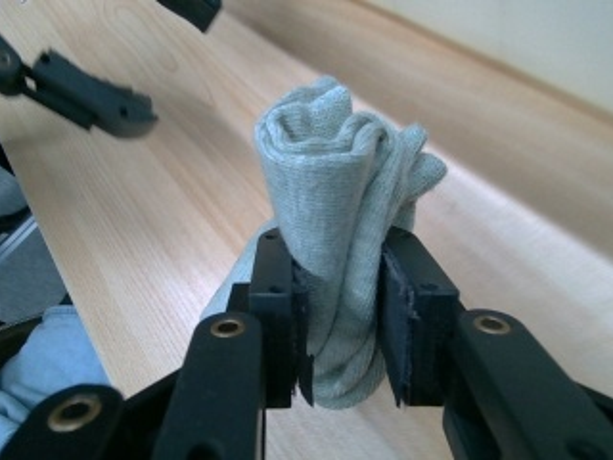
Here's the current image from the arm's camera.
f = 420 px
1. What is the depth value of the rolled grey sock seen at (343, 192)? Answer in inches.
3 in.
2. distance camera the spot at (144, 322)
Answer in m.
0.20 m.
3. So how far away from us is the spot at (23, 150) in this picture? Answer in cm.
29 cm.
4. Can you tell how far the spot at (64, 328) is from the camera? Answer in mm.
305 mm.
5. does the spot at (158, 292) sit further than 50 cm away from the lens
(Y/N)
N.
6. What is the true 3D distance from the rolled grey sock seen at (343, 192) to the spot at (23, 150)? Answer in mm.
301 mm.
